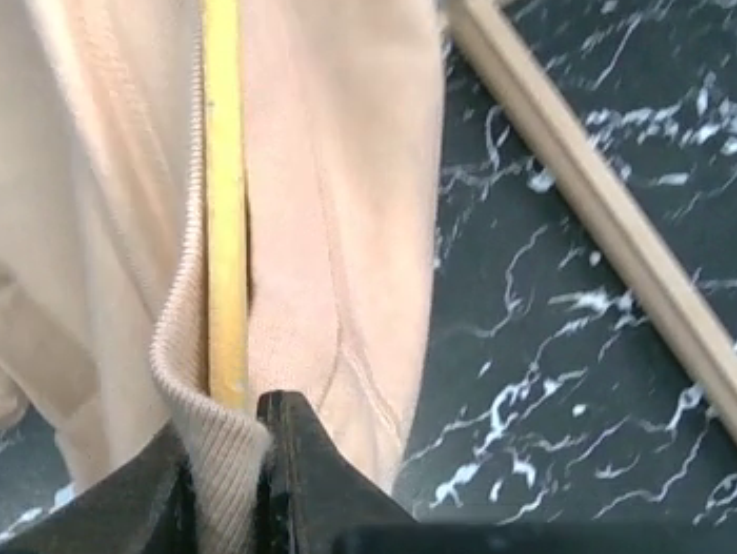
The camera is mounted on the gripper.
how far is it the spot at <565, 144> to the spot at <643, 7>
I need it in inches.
5.3 in
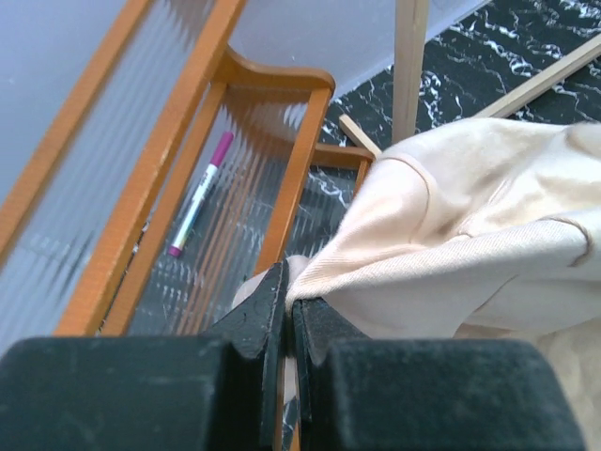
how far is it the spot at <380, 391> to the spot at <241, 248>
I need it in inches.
12.6 in
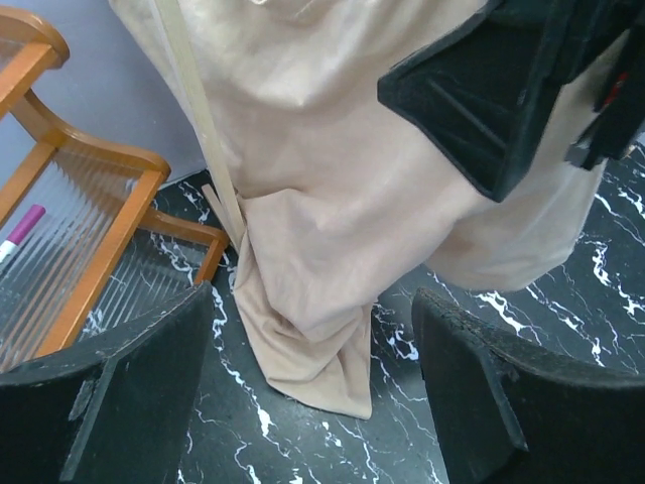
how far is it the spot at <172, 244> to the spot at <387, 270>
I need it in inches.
14.0 in
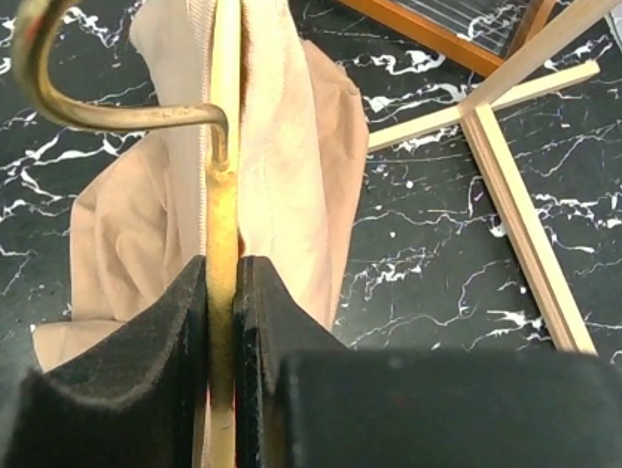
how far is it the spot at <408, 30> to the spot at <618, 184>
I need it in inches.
9.6 in
